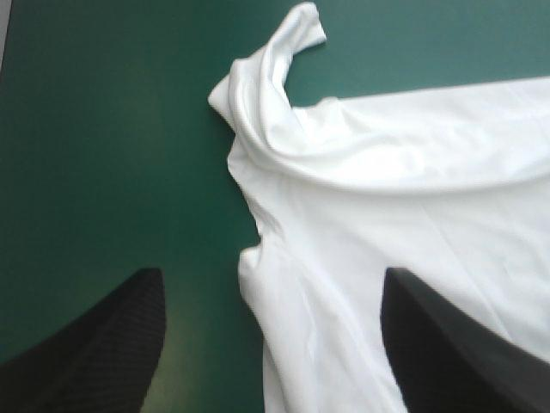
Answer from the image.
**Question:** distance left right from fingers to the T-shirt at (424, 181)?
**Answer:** It comes to 14.0 cm right.

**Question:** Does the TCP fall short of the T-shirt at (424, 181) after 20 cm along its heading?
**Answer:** yep

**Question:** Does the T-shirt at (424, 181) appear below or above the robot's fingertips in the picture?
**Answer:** The T-shirt at (424, 181) appears above the robot's fingertips in the picture.

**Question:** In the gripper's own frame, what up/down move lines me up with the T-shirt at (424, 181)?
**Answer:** It's 6.2 cm down in the gripper's frame.

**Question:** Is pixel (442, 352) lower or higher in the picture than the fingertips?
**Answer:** Pixel (442, 352) is lower in the picture.

